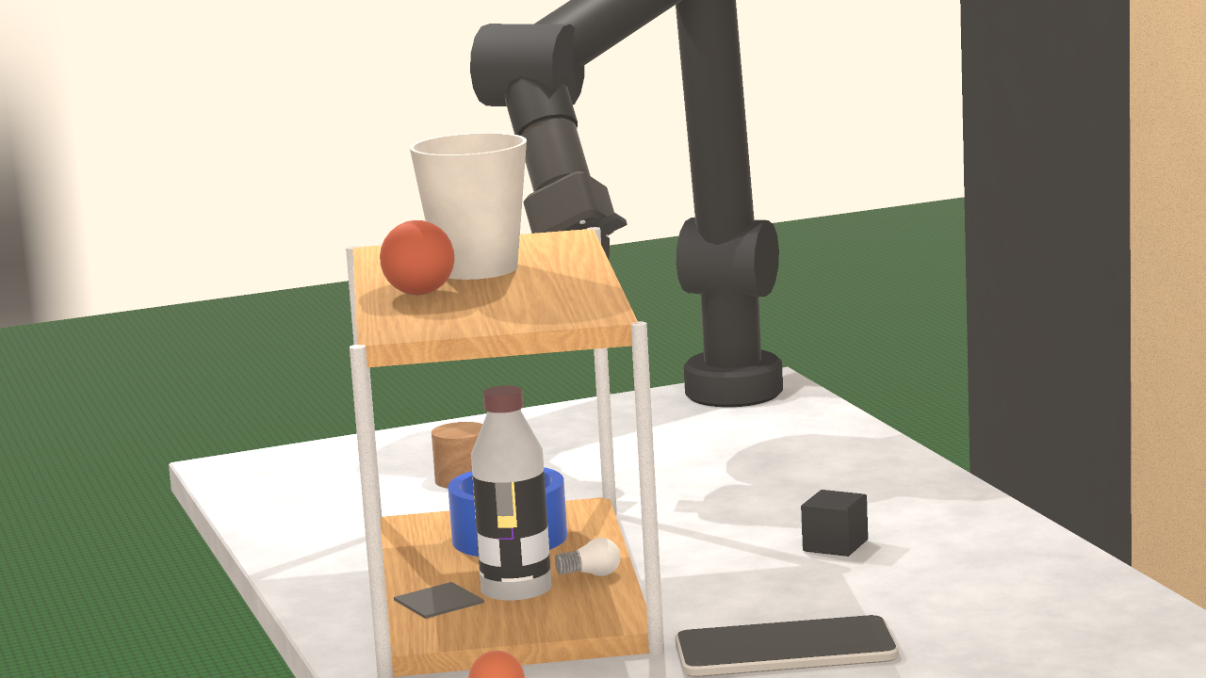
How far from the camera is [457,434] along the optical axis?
2.308 m

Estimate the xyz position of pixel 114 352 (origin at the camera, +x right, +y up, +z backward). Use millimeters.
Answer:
(-1166, -33, -6154)

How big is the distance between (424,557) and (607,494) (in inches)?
7.65

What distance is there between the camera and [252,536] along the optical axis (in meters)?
2.214

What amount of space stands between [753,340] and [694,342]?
11.261ft

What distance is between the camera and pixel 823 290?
6.348 meters

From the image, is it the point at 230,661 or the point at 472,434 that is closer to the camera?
the point at 472,434

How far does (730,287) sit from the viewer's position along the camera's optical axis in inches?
98.03

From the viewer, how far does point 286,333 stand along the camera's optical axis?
623.4cm

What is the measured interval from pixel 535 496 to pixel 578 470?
0.370 m

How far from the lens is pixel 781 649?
187.8 cm

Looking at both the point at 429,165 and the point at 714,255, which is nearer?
the point at 429,165

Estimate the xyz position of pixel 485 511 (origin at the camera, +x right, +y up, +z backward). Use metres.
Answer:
(-0.090, -0.132, -1.973)

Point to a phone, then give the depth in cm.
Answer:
(786, 645), 188.4 cm

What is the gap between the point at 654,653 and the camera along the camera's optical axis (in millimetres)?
1901

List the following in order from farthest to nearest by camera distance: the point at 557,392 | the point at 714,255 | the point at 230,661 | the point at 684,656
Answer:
the point at 557,392, the point at 230,661, the point at 714,255, the point at 684,656

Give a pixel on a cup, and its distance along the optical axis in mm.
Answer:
(474, 198), 1975 mm

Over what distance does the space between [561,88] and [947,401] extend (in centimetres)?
320.6

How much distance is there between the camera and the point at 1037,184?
3.582 metres
